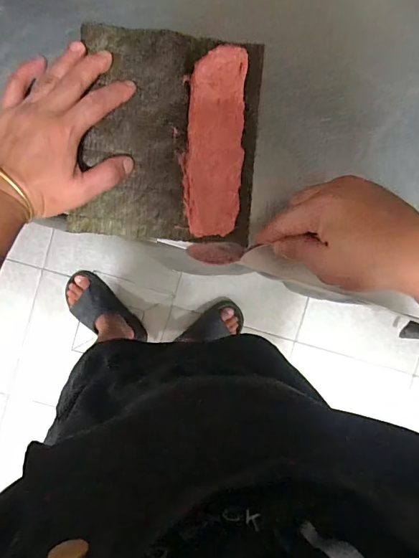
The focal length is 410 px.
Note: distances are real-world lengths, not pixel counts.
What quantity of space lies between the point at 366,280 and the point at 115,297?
99.1cm

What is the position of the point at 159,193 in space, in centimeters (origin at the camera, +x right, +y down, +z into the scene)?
(-5.1, -8.7, 42.2)

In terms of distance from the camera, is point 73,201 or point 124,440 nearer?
point 124,440

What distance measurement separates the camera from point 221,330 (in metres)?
1.23

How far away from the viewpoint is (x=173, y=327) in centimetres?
126.0

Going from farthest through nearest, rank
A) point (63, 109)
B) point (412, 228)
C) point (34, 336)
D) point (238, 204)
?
point (34, 336) > point (238, 204) > point (63, 109) > point (412, 228)

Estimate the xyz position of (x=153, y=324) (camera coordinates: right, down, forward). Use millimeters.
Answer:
(-169, 138, 1257)

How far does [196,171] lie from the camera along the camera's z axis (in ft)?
1.36

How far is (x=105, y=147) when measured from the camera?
41.6cm

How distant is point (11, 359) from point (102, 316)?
0.36m

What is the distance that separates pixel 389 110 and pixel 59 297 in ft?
3.43

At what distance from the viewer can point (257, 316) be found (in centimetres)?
127.7

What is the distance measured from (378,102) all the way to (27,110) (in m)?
0.35

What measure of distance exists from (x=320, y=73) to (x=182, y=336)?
3.055 ft

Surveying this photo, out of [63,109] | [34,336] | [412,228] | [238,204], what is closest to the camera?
[412,228]

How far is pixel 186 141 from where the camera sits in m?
0.42

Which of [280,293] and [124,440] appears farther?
[280,293]

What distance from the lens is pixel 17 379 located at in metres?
1.23

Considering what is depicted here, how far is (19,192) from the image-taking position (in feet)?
1.21

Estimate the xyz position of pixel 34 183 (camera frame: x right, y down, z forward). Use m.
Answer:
(-0.157, -0.086, 0.372)

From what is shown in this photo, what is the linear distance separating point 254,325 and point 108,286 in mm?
457

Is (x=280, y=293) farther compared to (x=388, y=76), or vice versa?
(x=280, y=293)

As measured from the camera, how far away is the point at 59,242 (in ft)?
3.98
